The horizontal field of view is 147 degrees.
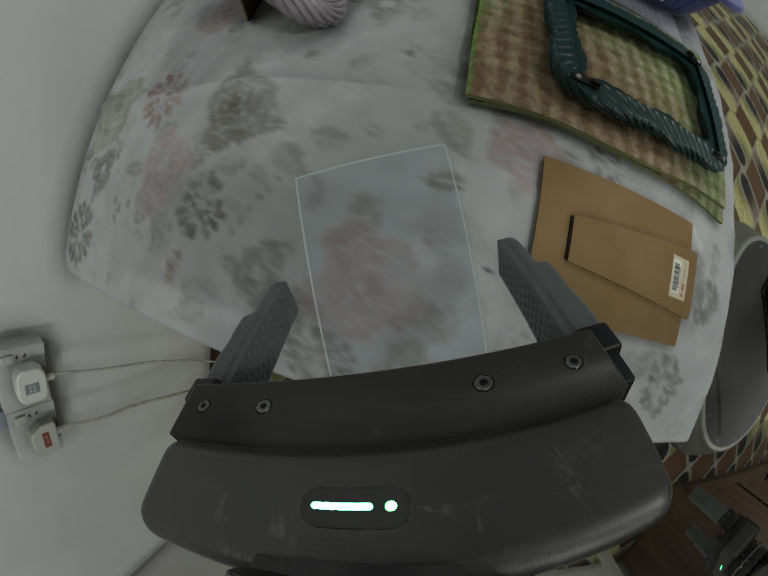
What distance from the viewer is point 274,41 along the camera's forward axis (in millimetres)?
188

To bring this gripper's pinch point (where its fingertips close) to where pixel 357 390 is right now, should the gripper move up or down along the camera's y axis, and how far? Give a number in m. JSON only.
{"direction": "down", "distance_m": 0.028}

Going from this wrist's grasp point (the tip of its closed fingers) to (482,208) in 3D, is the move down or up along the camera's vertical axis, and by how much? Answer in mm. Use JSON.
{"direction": "up", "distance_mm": 44}

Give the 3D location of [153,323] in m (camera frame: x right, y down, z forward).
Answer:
(-0.446, 0.069, 0.457)

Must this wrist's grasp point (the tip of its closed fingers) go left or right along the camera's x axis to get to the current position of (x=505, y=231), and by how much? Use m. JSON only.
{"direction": "right", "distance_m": 0.072}

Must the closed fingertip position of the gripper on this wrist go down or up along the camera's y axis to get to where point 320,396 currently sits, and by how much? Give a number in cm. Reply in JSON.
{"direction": "down", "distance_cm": 3.0}

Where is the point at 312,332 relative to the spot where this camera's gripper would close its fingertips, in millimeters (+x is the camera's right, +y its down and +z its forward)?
(-51, 35, 39)

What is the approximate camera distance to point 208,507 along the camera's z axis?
1.59 inches

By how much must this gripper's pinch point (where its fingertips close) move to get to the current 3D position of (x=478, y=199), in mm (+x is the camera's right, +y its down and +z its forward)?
(55, -49, 22)

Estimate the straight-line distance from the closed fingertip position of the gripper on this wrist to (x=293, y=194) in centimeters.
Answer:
9.4

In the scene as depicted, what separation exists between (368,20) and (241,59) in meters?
0.117

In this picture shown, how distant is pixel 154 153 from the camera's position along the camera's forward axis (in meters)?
0.206

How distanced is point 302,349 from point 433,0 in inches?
11.99

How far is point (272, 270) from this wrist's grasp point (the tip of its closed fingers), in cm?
8.9

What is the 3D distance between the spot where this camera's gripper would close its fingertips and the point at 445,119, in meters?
0.115

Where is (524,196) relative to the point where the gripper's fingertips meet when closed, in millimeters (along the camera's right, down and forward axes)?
(86, -53, 18)

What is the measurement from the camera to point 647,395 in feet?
0.532

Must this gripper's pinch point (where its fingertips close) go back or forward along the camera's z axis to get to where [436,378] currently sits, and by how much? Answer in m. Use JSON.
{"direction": "back", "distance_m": 0.091}

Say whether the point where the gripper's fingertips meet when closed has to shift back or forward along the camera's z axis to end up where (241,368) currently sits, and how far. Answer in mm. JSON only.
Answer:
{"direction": "back", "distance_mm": 51}

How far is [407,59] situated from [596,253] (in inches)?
7.48
